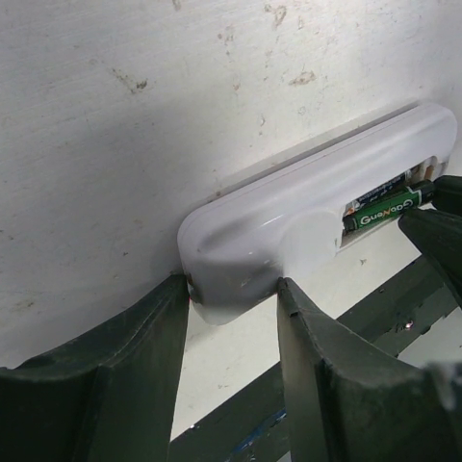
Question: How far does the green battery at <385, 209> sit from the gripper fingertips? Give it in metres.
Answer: 0.069

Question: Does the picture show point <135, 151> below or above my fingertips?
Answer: above

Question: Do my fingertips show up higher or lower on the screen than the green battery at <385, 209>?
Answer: lower

